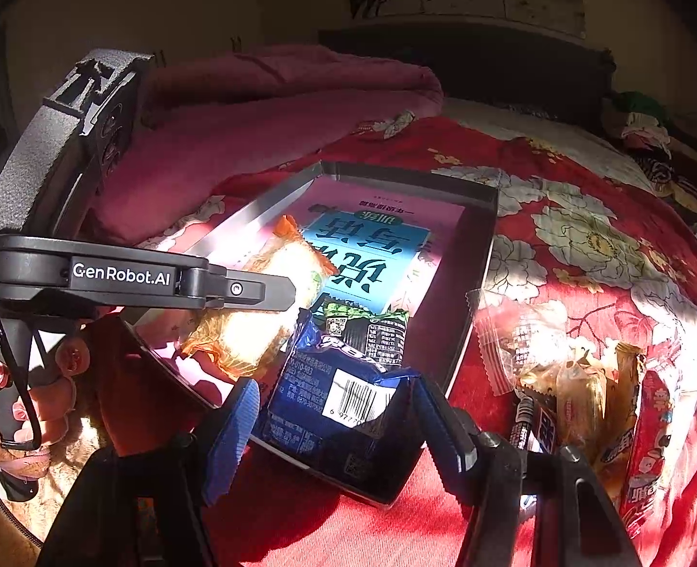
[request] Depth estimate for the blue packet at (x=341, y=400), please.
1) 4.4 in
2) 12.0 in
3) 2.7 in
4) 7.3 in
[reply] 1)
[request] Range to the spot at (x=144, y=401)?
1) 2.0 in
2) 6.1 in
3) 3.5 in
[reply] 2)
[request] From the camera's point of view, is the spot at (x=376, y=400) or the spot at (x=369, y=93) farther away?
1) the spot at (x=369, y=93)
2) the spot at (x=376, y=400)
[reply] 1)
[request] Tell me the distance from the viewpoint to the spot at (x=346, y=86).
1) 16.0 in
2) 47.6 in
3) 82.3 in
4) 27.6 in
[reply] 4)
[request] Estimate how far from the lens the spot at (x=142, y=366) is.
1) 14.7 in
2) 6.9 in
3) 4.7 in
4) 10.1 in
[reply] 2)
